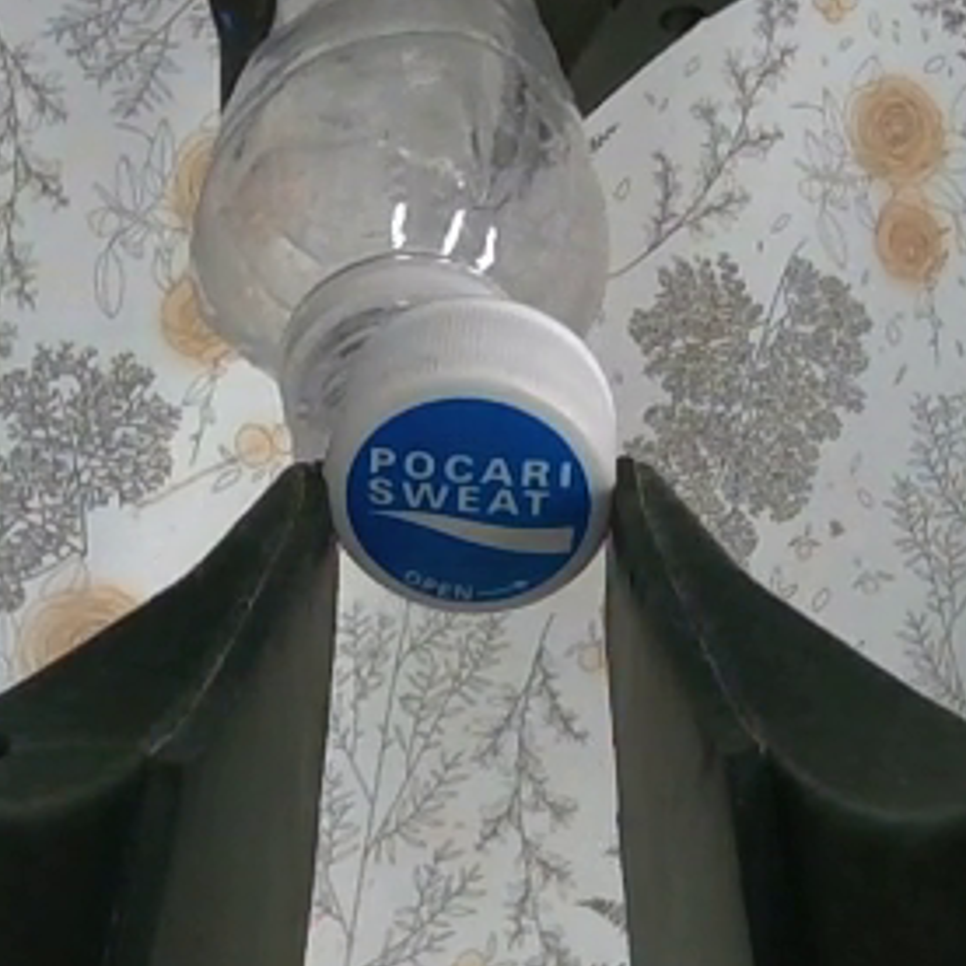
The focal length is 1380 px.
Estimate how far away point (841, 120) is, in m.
0.492
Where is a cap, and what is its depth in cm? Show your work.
Pixel: (474, 428)
Opposite edges: (470, 299), (470, 607)
Size in the image = 607 - 299 = 308 px
Physical size ≈ 3.1 cm
Distance = focal length × physical size / size in the image = 1380 × 3.1 / 308 = 13.9 cm
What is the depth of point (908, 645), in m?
0.478
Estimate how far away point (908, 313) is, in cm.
49.1
